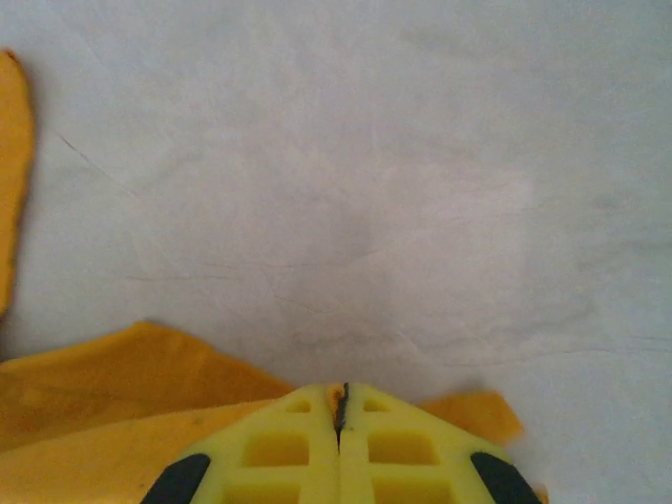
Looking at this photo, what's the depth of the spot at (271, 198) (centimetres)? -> 20.9 cm.
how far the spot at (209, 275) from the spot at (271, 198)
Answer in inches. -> Roughly 2.0 in in a straight line.
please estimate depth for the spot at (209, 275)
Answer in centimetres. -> Close to 21.2 cm.
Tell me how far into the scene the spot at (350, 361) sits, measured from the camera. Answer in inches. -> Somewhere near 8.4 in.
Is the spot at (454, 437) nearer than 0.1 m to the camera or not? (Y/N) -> Y
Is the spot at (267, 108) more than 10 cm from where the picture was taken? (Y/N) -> Y
